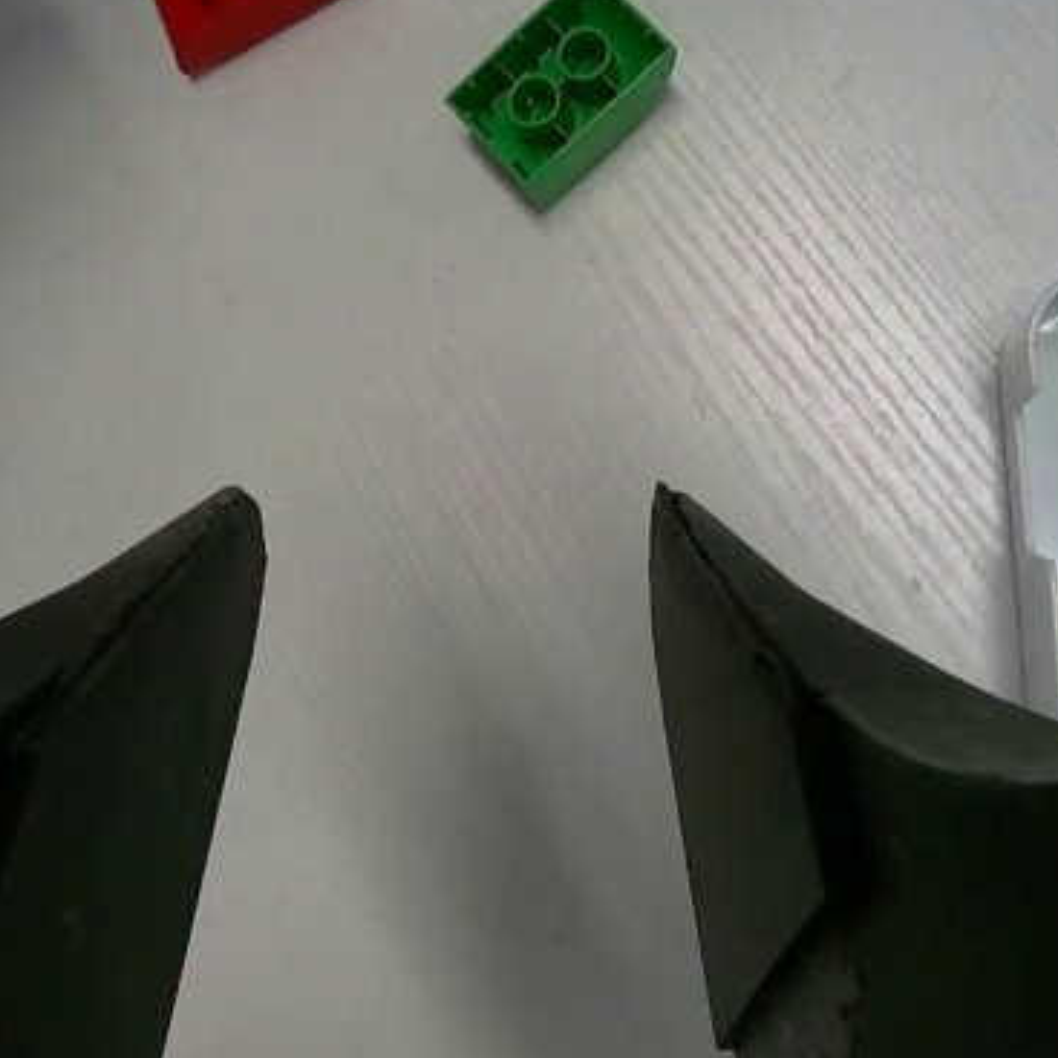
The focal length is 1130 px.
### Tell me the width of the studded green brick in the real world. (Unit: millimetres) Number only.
49

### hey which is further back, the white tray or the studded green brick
studded green brick

